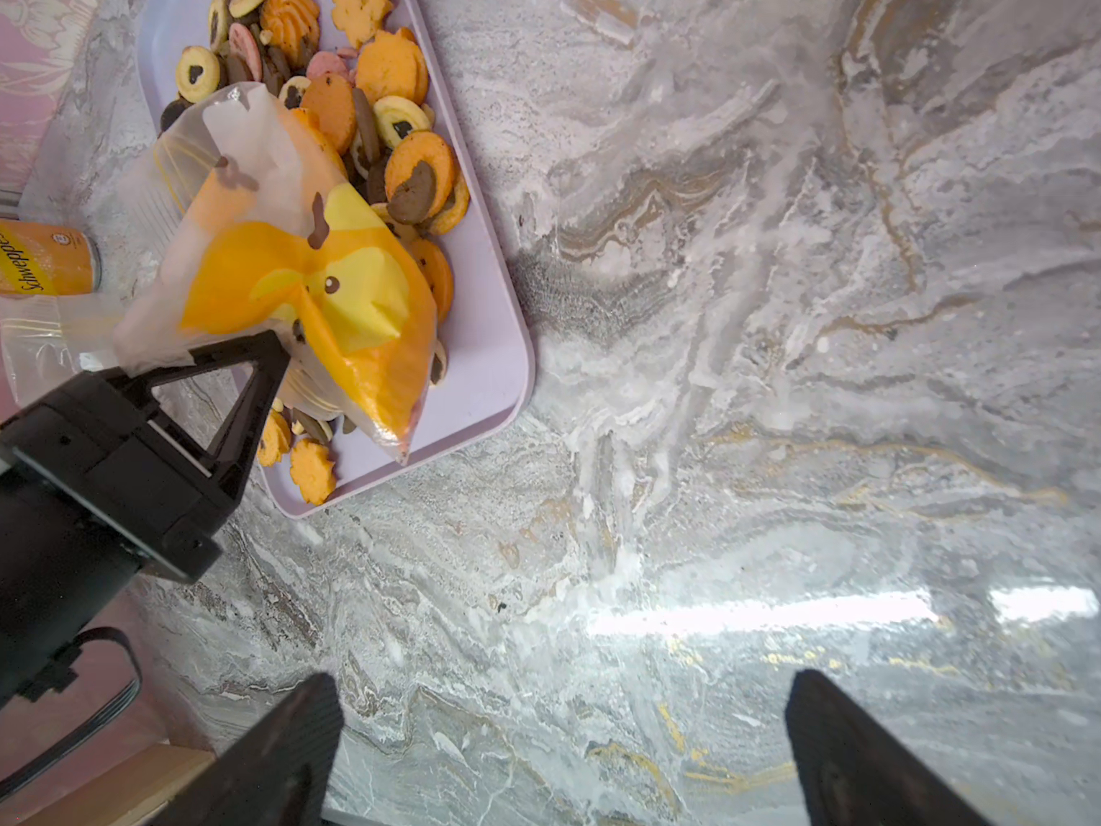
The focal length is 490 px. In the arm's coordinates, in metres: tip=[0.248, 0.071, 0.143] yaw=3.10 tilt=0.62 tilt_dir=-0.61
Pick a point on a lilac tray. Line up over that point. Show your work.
Lilac tray: pixel (477, 400)
Spot straight below the gripper: (719, 509)
Offset right in the picture ≈ -0.132 m
Offset up in the picture ≈ 0.037 m
Picture right, in the arm's axes = (cos(yaw), sin(yaw)) = (cos(3.10), sin(3.10)) = (-0.999, 0.042)
Picture up, in the arm's axes = (-sin(yaw), cos(yaw)) = (-0.042, -0.999)
Move = offset right × picture right + offset up × picture up = -0.132 × (-0.999, 0.042) + 0.037 × (-0.042, -0.999) = (0.130, -0.043) m
Goal = tip + move = (0.248, 0.071) + (0.130, -0.043) = (0.378, 0.028) m
Length of the move = √(0.130² + (-0.043)²) = 0.137 m
Lined up already (within 0.02 m)? 0.137 ≥ 0.02, so no
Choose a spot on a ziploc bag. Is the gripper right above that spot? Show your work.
Ziploc bag: pixel (280, 256)
Spot straight below the gripper: (719, 509)
Offset right in the picture ≈ -0.166 m
Offset up in the picture ≈ 0.098 m
Picture right, in the arm's axes = (cos(yaw), sin(yaw)) = (cos(3.10), sin(3.10)) = (-0.999, 0.042)
Picture up, in the arm's axes = (-sin(yaw), cos(yaw)) = (-0.042, -0.999)
Move = offset right × picture right + offset up × picture up = -0.166 × (-0.999, 0.042) + 0.098 × (-0.042, -0.999) = (0.162, -0.105) m
Goal = tip + move = (0.248, 0.071) + (0.162, -0.105) = (0.410, -0.034) m
Length of the move = √(0.162² + (-0.105)²) = 0.193 m
Lined up (within 0.02 m)? 0.193 ≥ 0.02, so no
